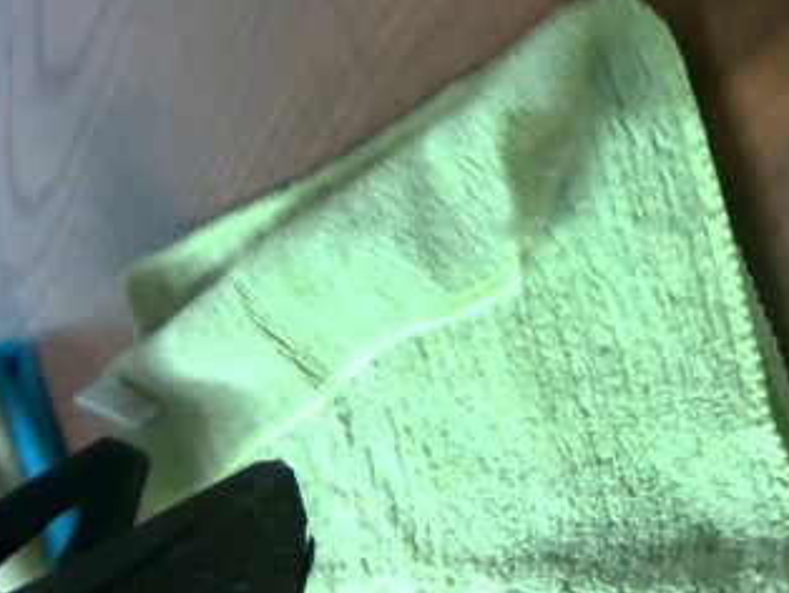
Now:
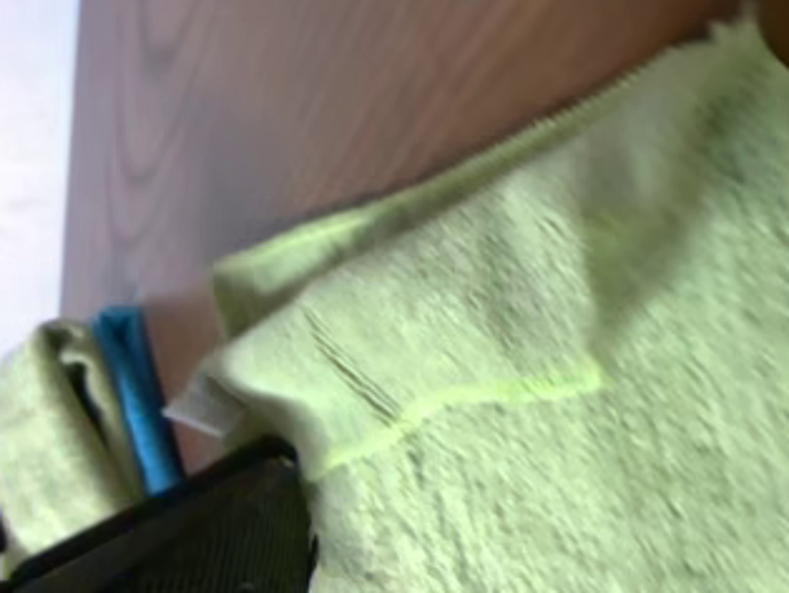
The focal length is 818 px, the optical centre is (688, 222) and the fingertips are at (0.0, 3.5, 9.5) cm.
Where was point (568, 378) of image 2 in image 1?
[490, 287]
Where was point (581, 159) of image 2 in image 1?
[492, 101]
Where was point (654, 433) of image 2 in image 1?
[562, 342]
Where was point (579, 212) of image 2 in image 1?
[493, 143]
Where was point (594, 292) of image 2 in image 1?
[511, 206]
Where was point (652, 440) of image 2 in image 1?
[560, 349]
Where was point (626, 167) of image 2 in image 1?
[532, 96]
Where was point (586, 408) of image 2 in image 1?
[503, 332]
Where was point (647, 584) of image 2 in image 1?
[562, 479]
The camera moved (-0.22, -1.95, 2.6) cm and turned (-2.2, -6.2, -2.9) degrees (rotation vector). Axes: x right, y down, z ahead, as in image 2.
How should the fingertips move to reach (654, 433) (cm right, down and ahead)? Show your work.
Match in image 1: (562, 342)
Lens distortion: small
Corrected for the turn = (562, 342) rotated by (2.2, 6.2, 2.9) degrees = (647, 305)
Disparity in y = 305 − 433 = -128 px
Pixels from centre = 305 − 222 = 83 px
Depth = (focal length × move down − pixels from centre × move ahead) / disparity = (818 × (-1.95) − 83 × 2.6) / (-128) = (-1595.1 − 215.8) / (-128) = -1810.9 / (-128) = 14.1 cm
Right of the camera = (x − centre x) × depth / focal length = (654 − 688) × 14.1 / 818 = -0.6 cm
Down from the camera = (y − centre y) × depth / focal length = (433 − 222) × 14.1 / 818 = 3.6 cm
Offset = (right, down, depth) − fingertips = (-0.6, 3.6, 14.1) − (0.0, 3.5, 9.5) = (-0.6, 0.1, 4.6) cm
Would closing now pinch that exact spot? no
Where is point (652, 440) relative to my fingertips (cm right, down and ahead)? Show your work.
Match in image 1: (560, 349)
Lens distortion: small
Corrected for the turn = (560, 349) rotated by (2.2, 6.2, 2.9) degrees = (645, 311)
Disparity in y = 311 − 440 = -129 px
Pixels from centre = 311 − 222 = 89 px
Depth = (focal length × move down − pixels from centre × move ahead) / disparity = (818 × (-1.95) − 89 × 2.6) / (-129) = (-1595.1 − 231.4) / (-129) = -1826.5 / (-129) = 14.2 cm
Right of the camera = (x − centre x) × depth / focal length = (652 − 688) × 14.2 / 818 = -0.6 cm
Down from the camera = (y − centre y) × depth / focal length = (440 − 222) × 14.2 / 818 = 3.8 cm
Offset = (right, down, depth) − fingertips = (-0.6, 3.8, 14.2) − (0.0, 3.5, 9.5) = (-0.6, 0.3, 4.7) cm
Would closing now pinch that exact spot? no
